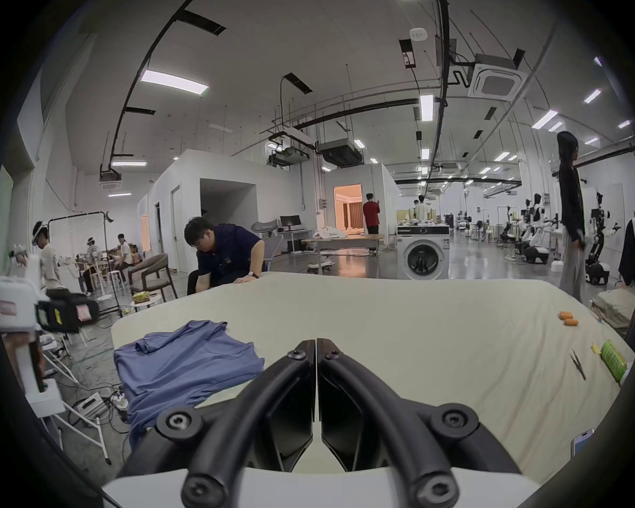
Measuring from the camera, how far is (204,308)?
778 millimetres

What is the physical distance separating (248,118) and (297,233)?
16.188 ft

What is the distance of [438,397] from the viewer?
260 mm

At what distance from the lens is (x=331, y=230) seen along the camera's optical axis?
246.8 centimetres

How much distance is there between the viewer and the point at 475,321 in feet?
1.57

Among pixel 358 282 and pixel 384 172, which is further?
pixel 384 172

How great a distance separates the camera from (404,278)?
2.02m

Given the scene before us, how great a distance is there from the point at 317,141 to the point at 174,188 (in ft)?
15.98

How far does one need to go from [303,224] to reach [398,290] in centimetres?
660.8

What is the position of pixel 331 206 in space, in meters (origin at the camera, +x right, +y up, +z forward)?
(0.560, 1.879, 7.466)

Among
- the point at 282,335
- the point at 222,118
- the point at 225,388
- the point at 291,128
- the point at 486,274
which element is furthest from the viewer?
the point at 222,118

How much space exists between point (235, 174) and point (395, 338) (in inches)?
226.42

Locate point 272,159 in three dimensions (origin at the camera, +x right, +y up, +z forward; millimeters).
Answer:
(-1627, 3354, 6315)

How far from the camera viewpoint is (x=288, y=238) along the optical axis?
21.540 ft

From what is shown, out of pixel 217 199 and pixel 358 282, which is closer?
pixel 358 282

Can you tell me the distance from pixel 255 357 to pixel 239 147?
957.1 centimetres

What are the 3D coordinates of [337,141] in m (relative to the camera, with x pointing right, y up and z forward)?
(0.614, 3.555, 5.455)

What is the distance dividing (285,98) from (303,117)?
1170mm

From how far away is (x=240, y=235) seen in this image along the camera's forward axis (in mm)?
1505

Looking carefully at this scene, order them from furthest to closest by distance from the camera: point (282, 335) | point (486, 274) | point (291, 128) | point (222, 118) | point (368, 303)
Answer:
point (222, 118) > point (291, 128) > point (486, 274) > point (368, 303) > point (282, 335)

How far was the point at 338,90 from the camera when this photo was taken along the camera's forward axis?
15.508ft

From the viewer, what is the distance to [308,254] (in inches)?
241.38
